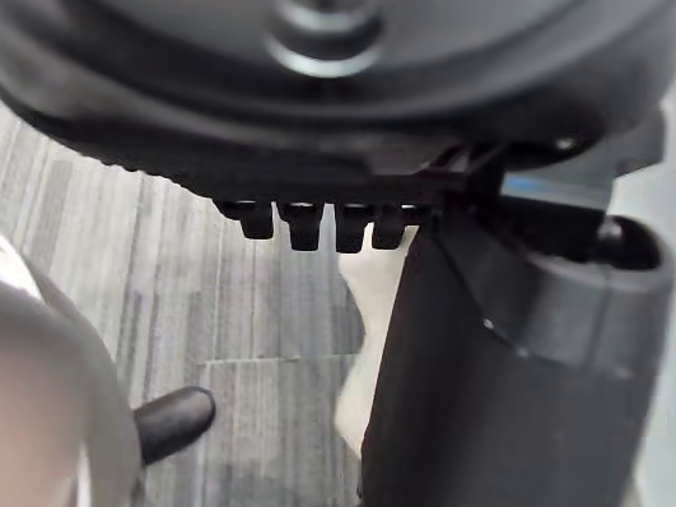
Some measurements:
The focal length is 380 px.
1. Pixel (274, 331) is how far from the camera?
580 mm
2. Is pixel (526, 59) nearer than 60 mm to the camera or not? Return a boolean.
true
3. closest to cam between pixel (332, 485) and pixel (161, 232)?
pixel (332, 485)
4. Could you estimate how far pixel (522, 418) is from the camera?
40 mm
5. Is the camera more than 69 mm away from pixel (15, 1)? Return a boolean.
false
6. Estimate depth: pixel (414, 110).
47 mm
